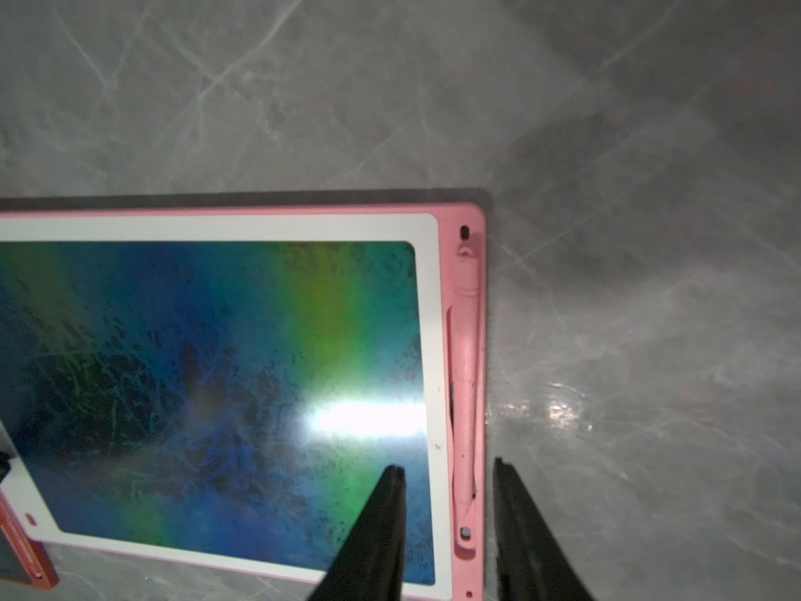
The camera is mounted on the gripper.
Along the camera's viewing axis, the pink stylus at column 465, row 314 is 12.5 cm out.
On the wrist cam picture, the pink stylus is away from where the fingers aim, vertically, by 2.7 cm up.
